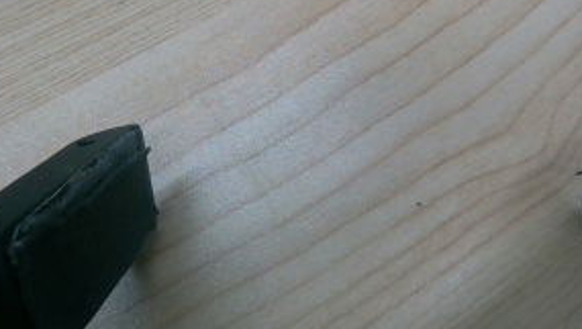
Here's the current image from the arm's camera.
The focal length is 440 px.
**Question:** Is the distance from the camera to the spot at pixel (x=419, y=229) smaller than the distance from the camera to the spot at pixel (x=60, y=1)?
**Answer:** yes

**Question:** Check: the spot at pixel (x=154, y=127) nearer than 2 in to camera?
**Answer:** no

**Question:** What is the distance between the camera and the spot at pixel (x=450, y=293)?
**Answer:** about 3.5 in

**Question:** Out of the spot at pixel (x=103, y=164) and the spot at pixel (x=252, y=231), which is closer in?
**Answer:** the spot at pixel (x=103, y=164)

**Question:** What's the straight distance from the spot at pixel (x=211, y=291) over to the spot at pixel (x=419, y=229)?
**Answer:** about 1.8 in

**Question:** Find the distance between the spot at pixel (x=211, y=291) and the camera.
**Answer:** about 3.6 in

